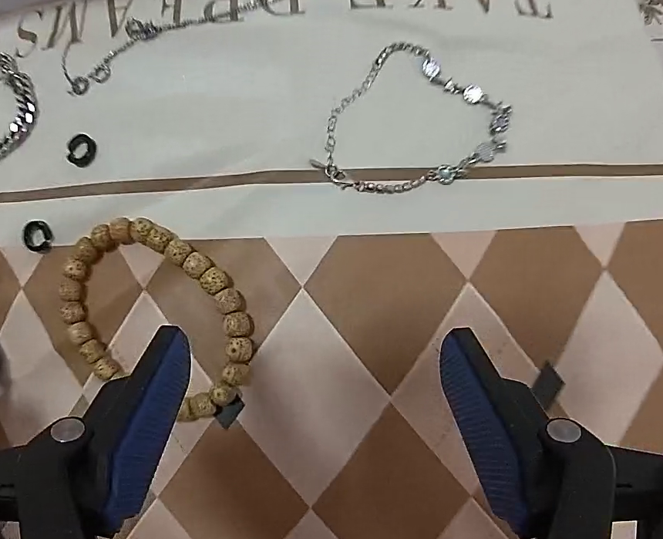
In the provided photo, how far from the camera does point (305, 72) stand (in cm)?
17.6

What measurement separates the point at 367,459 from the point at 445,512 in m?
0.04

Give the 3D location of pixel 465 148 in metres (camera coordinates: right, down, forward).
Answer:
(0.052, -0.045, 0.173)

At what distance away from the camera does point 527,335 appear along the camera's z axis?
16.7 cm

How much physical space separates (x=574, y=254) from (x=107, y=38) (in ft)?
0.72

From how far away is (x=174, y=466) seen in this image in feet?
0.54

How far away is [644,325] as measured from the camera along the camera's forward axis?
0.17 meters

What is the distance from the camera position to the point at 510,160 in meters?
0.17

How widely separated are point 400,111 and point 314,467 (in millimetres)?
137

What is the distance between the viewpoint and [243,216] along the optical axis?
0.562 ft

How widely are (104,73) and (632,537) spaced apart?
0.32m

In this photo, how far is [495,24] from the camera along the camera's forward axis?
0.18 meters

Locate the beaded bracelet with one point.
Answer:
(156, 298)

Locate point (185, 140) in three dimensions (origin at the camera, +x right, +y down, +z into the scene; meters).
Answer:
(-0.057, -0.049, 0.174)

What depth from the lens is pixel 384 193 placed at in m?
0.17
